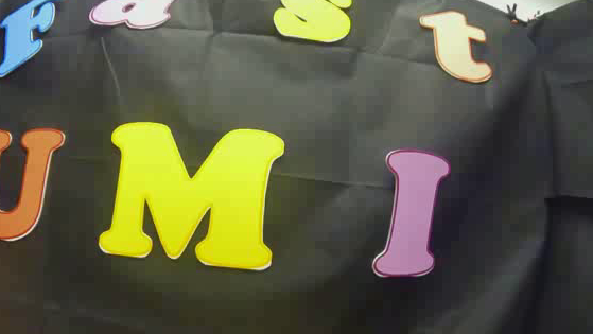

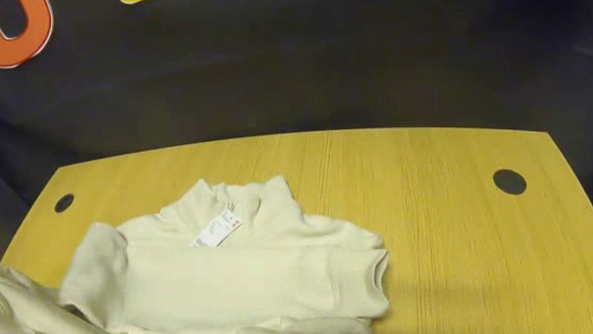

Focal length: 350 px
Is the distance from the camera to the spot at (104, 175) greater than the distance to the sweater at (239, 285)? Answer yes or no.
yes
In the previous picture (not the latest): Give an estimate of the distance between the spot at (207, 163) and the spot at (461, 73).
roughly 82.7 cm
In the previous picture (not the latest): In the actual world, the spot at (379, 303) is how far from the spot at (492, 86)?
roughly 84.7 cm
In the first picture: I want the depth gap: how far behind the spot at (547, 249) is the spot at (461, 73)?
roughly 20.4 cm
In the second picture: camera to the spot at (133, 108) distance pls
roughly 61.6 cm
